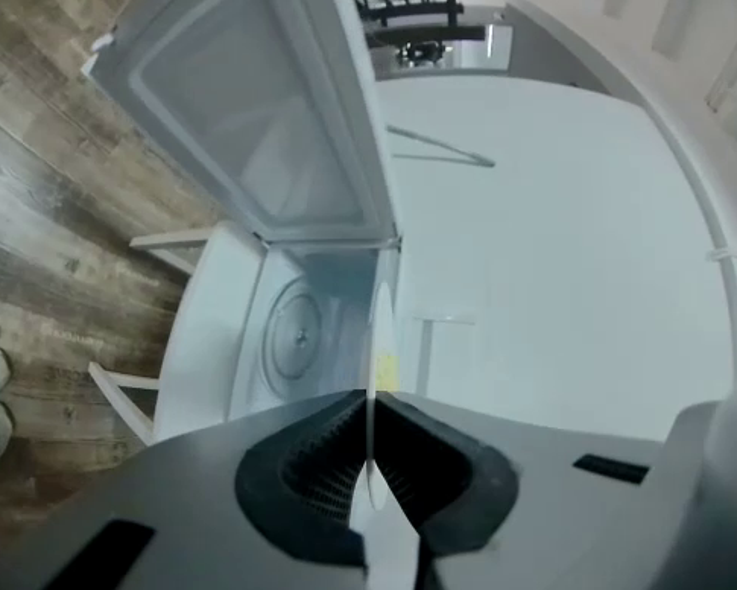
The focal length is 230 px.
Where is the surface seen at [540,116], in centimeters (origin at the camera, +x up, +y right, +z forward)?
(77.7, 76.5, 70.3)

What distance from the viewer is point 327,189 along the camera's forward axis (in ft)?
0.78

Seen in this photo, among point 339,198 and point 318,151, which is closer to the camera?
point 318,151

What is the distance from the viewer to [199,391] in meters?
0.28

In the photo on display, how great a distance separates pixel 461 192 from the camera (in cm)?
68.8

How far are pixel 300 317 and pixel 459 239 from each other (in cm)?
50.2

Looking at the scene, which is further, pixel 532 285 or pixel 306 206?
pixel 532 285

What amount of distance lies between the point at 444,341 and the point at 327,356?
0.961ft

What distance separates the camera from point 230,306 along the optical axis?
331 mm

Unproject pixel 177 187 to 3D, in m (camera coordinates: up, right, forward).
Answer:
(0.317, -0.581, 0.530)

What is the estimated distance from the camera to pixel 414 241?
680 millimetres

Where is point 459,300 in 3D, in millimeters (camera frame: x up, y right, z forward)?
(-16, 249, 603)

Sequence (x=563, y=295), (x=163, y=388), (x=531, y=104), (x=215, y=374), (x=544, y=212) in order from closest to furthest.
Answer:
(x=163, y=388)
(x=215, y=374)
(x=563, y=295)
(x=544, y=212)
(x=531, y=104)

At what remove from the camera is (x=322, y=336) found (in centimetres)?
53.3

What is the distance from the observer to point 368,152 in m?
0.18

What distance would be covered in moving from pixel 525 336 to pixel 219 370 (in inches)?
26.94

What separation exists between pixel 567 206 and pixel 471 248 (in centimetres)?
39.6

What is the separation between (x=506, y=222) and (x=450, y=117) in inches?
22.06

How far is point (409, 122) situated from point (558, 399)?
1121mm

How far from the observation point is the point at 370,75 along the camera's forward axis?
12.2 cm

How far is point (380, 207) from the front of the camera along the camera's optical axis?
9.81 inches

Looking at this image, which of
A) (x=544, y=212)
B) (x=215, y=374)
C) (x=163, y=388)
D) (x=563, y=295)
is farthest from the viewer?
(x=544, y=212)

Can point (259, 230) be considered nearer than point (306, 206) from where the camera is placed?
No
